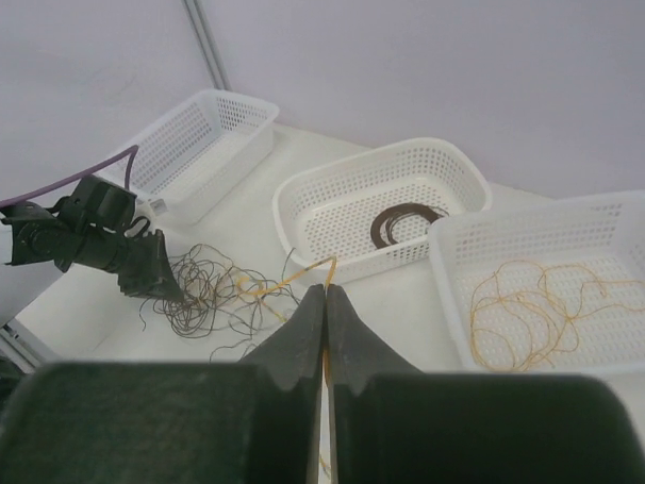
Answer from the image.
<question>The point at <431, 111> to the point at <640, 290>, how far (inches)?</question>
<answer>The distance is about 17.8 inches.</answer>
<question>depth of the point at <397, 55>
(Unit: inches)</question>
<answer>It's 29.0 inches away.</answer>
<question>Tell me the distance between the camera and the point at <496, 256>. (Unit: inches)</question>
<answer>Somewhere near 26.1 inches.</answer>
